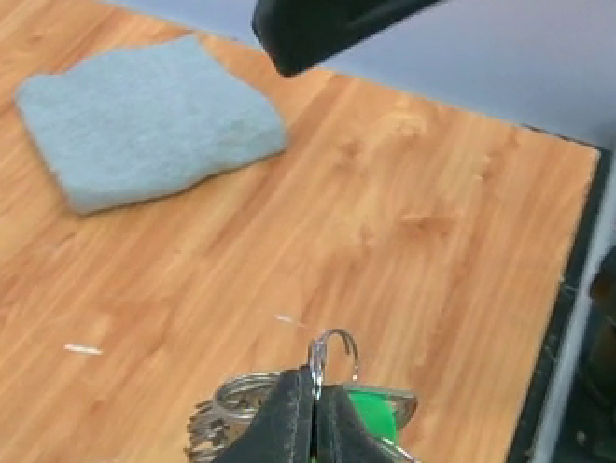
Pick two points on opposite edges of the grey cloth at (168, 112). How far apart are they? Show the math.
Physical size: about 19.1 cm
Opposite edges: (41, 154), (251, 86)
Size in pixels = sqrt((251 - 41)^2 + (154 - 86)^2) = 221 px
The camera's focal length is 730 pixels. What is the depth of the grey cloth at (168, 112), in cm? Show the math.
Distance from the camera = focal length * physical size / size in pixels = 730 * 19.1 / 221 = 63.1 cm
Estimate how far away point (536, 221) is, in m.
0.606
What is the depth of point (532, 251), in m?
0.585
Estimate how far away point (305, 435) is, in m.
0.109
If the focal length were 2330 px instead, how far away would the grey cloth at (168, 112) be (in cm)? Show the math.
Distance from the camera = focal length * physical size / size in pixels = 2330 * 19.1 / 221 = 201.4 cm
